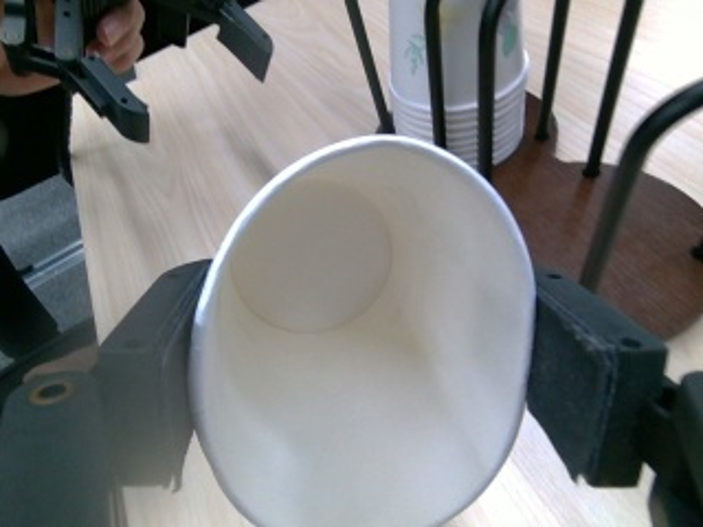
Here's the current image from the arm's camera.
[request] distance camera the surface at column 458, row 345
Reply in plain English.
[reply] The depth is 11.1 cm.
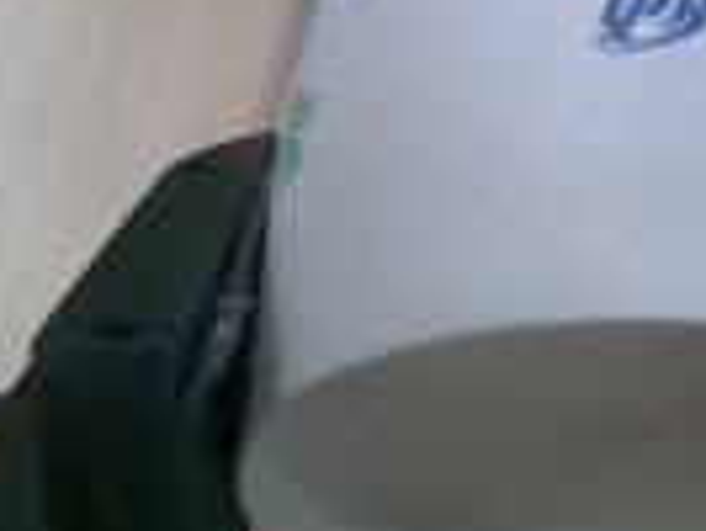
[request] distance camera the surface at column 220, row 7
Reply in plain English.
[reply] The depth is 17.6 cm.
